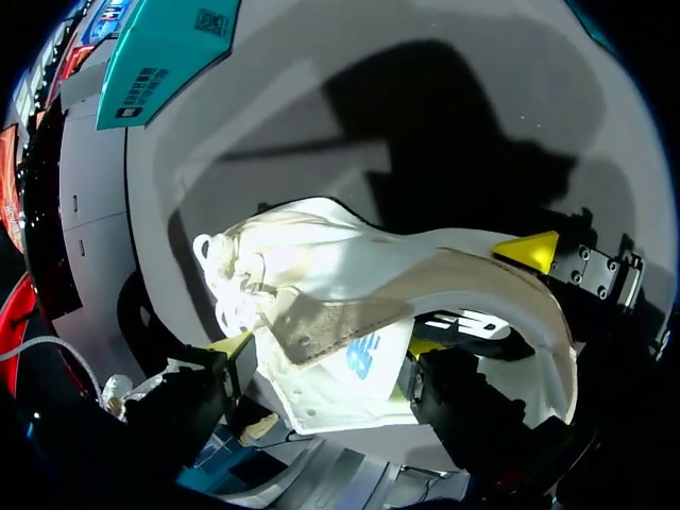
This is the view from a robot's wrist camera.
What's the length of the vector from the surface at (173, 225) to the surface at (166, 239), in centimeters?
Approx. 6.6 cm
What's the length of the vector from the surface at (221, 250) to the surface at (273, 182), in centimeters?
Approx. 8.0 cm
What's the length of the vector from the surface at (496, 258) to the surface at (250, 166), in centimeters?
Approx. 21.7 cm
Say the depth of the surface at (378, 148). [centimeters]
Approx. 14.3 cm
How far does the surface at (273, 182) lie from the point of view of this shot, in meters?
Approx. 0.193 m
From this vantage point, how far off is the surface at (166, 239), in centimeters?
Approx. 36.1 cm
